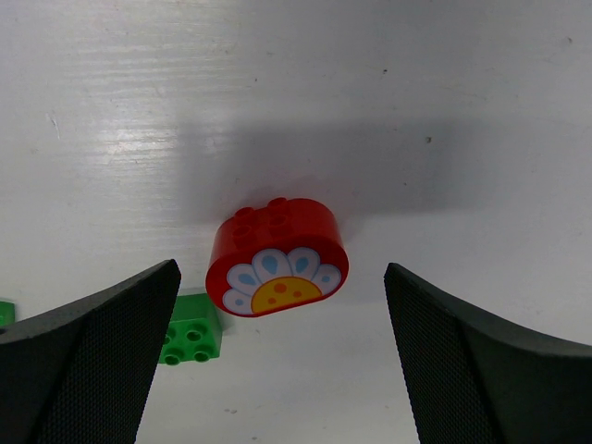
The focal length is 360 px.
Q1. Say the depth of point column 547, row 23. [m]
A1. Approximately 0.136 m

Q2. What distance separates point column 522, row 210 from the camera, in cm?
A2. Approximately 18.0 cm

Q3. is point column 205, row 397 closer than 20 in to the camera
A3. Yes

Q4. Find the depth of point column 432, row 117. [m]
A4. Approximately 0.153 m

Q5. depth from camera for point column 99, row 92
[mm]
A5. Approximately 141 mm

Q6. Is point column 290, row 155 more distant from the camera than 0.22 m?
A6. No

